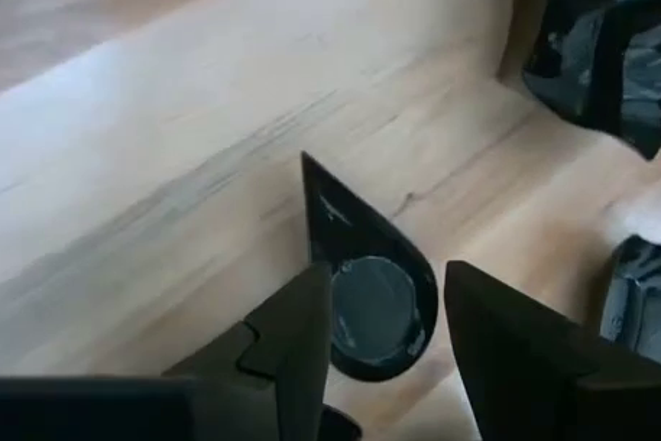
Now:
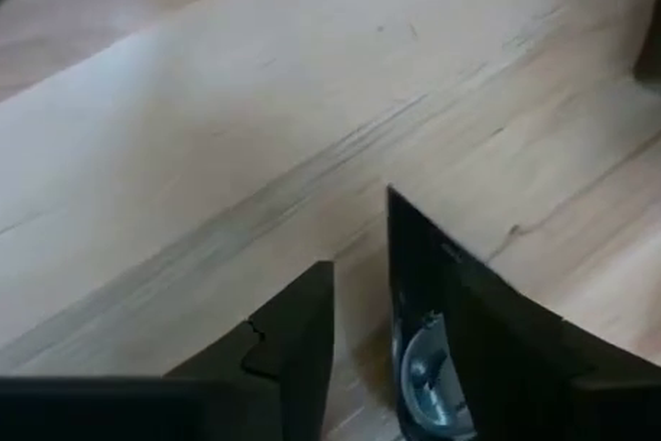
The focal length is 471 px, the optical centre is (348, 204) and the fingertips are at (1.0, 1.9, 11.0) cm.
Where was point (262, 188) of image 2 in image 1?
[207, 161]
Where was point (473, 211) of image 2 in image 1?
[376, 181]
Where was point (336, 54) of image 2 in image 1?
[265, 59]
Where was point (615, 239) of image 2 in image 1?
[491, 205]
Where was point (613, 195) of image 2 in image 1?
[487, 171]
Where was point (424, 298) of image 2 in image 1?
[339, 250]
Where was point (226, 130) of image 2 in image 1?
[179, 117]
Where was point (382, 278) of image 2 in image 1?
[302, 232]
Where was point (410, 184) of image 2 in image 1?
[324, 159]
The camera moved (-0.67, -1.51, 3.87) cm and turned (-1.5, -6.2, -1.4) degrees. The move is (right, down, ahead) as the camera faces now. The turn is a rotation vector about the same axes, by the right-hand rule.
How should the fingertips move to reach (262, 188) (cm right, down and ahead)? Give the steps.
Same point in image 1: (207, 161)
Lens distortion: small
Without the rotation = (207, 161) rotated by (1.5, 6.2, 1.4) degrees = (262, 147)
Shift in y = 147 - 188 = -41 px
Pixels from centre = 147 - 204 = -57 px
Depth = (focal length · move down - pixels from centre · move ahead) / shift = (471 · (-1.51) - (-57) · 3.87) / (-41) = (-711.21 - (-220.59)) / (-41) = -490.62 / (-41) = 12.0 cm
Right of the camera = (x - centre x) · depth / focal length = (262 - 348) · 12.0 / 471 = -2.2 cm
Down from the camera = (y - centre y) · depth / focal length = (188 - 204) · 12.0 / 471 = -0.4 cm
From the fingertips = (right, down, depth) - fingertips = (-2.2, -0.4, 12.0) - (1.0, 1.9, 11.0) = (-3.2, -2.3, 1.0) cm
Between the fingers? no
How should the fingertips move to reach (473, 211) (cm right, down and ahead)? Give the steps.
Same point in image 1: (376, 181)
Lens distortion: small
Without the rotation = (376, 181) rotated by (1.5, 6.2, 1.4) degrees = (428, 170)
Shift in x = 428 - 473 = -45 px
Pixels from centre = 428 - 348 = 80 px
Depth = (focal length · move right - pixels from centre · move ahead) / shift = (471 · (-0.67) - 80 · 3.87) / (-45) = (-315.57 - 309.6) / (-45) = -625.17 / (-45) = 13.9 cm
Right of the camera = (x - centre x) · depth / focal length = (473 - 348) · 13.9 / 471 = 3.7 cm
Down from the camera = (y - centre y) · depth / focal length = (211 - 204) · 13.9 / 471 = 0.2 cm
From the fingertips = (right, down, depth) - fingertips = (3.7, 0.2, 13.9) - (1.0, 1.9, 11.0) = (2.7, -1.7, 2.9) cm
Between the fingers? no
